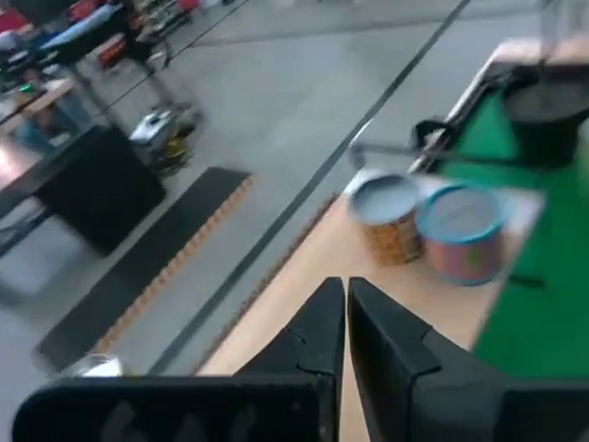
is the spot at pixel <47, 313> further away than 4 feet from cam Yes.
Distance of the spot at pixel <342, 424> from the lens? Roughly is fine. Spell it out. One foot.
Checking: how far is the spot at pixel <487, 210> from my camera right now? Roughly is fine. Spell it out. One foot.
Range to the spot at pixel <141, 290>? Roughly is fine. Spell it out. Seven feet.
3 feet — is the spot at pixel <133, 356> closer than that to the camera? No.
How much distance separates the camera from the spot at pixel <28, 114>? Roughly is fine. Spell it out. Eight feet.
